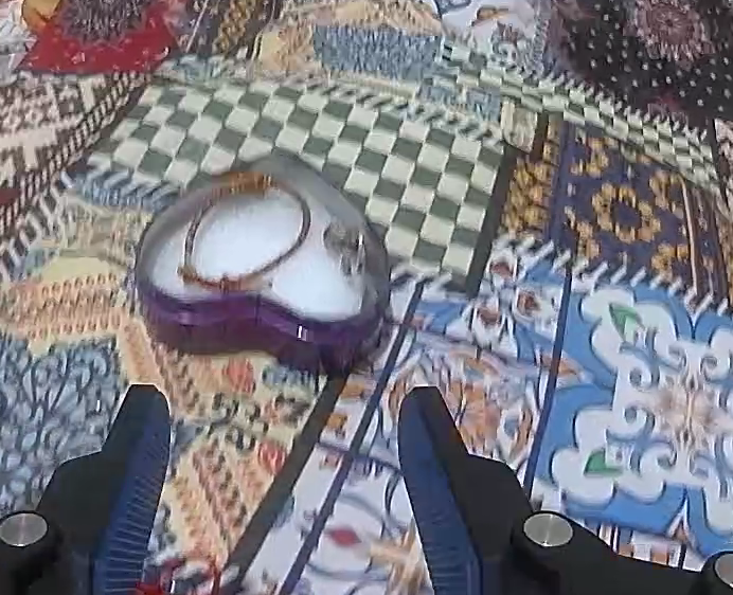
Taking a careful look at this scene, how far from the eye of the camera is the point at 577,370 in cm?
26.9

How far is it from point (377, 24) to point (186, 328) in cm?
36.5

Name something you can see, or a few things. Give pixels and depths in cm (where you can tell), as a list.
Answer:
- red-and-gold bracelet (243,234)
- patchwork bedspread (666,415): 25.9 cm

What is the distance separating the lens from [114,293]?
10.51 inches

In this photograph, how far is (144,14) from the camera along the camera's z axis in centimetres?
56.8

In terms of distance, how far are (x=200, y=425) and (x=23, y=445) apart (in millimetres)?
66

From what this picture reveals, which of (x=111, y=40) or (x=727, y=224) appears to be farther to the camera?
(x=111, y=40)

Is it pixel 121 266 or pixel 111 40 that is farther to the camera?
pixel 111 40

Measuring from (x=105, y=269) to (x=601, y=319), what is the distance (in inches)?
8.82

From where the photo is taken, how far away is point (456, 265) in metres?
0.303

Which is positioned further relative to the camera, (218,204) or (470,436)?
(218,204)

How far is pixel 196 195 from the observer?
0.272 m

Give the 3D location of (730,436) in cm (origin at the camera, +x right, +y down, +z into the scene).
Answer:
(16.2, 6.3, 25.4)

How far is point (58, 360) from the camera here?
0.778ft

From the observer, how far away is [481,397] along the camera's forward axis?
0.257 metres

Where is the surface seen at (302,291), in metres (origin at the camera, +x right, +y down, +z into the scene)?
(-0.025, -0.002, 0.258)

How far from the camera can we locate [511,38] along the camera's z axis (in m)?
0.569
